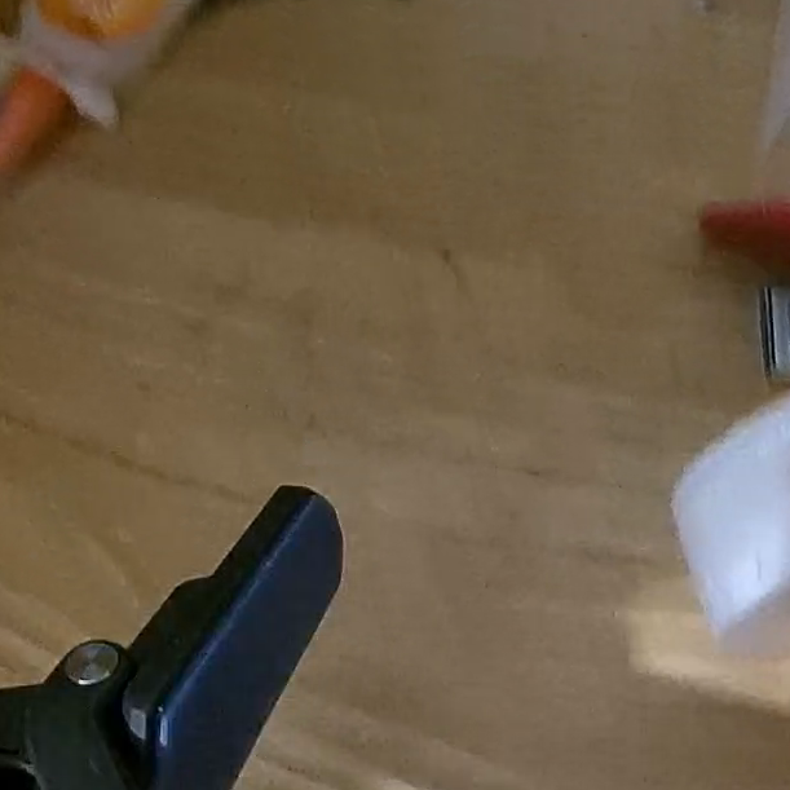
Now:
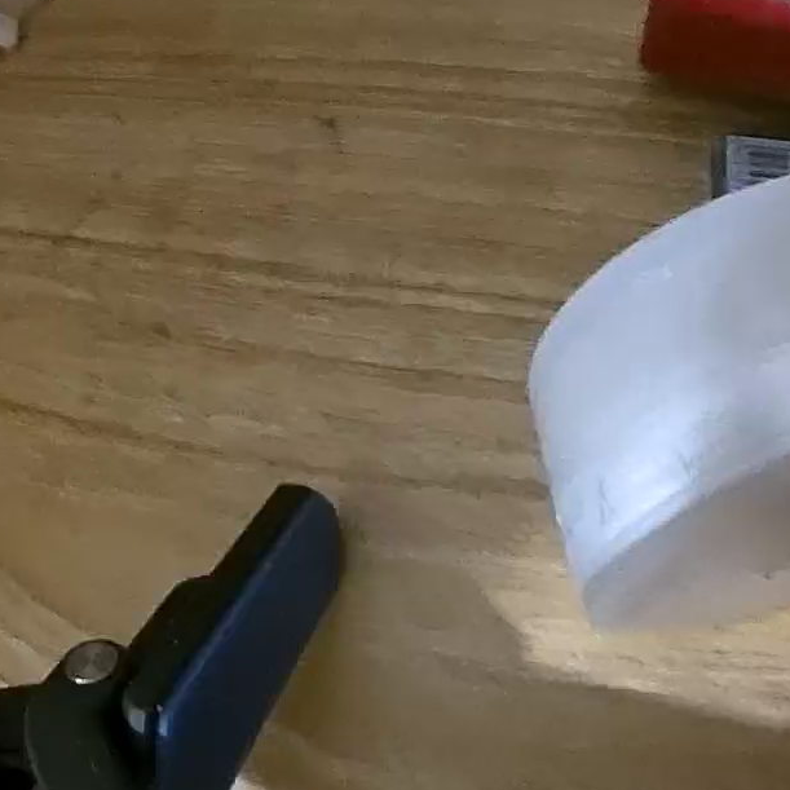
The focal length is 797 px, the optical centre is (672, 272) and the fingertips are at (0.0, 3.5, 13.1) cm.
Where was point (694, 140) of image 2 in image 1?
[745, 287]
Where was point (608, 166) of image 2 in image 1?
[676, 307]
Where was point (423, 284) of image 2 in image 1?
[538, 400]
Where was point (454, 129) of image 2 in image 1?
[548, 267]
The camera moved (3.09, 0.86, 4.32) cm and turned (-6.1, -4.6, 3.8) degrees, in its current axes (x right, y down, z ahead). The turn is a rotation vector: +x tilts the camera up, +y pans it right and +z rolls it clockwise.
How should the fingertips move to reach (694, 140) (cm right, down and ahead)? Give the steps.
In image 1: (745, 287)
Lens distortion: small
Corrected for the turn = (745, 287) rotated by (6.1, 4.6, -3.8) degrees = (809, 195)
Disparity in x = 809 − 694 = 115 px
Pixels from centre = 809 − 672 = 137 px
Depth = (focal length × move right − pixels from centre × move ahead) ÷ disparity = (797 × 3.09 − 137 × 4.32) ÷ 115 = (2462.73 − 591.84) ÷ 115 = 1870.89 ÷ 115 = 16.3 cm
Right of the camera = (x − centre x) × depth ÷ focal length = (694 − 672) × 16.3 ÷ 797 = 0.4 cm
Down from the camera = (y − centre y) × depth ÷ focal length = (140 − 272) × 16.3 ÷ 797 = -2.7 cm
Offset = (right, down, depth) − fingertips = (0.4, -2.7, 16.3) − (0.0, 3.5, 13.1) = (0.4, -6.2, 3.2) cm
Between the fingers? no
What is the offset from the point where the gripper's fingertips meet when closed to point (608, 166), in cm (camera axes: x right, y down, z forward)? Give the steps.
In image 1: (676, 307)
Lens distortion: small
Corrected for the turn = (676, 307) rotated by (6.1, 4.6, -3.8) degrees = (740, 220)
Disparity in x = 740 − 608 = 132 px
Pixels from centre = 740 − 672 = 68 px
Depth = (focal length × move right − pixels from centre × move ahead) ÷ disparity = (797 × 3.09 − 68 × 4.32) ÷ 132 = (2462.73 − 293.76) ÷ 132 = 2168.97 ÷ 132 = 16.4 cm
Right of the camera = (x − centre x) × depth ÷ focal length = (608 − 672) × 16.4 ÷ 797 = -1.3 cm
Down from the camera = (y − centre y) × depth ÷ focal length = (166 − 272) × 16.4 ÷ 797 = -2.2 cm
Offset = (right, down, depth) − fingertips = (-1.3, -2.2, 16.4) − (0.0, 3.5, 13.1) = (-1.3, -5.7, 3.3) cm
Between the fingers? no
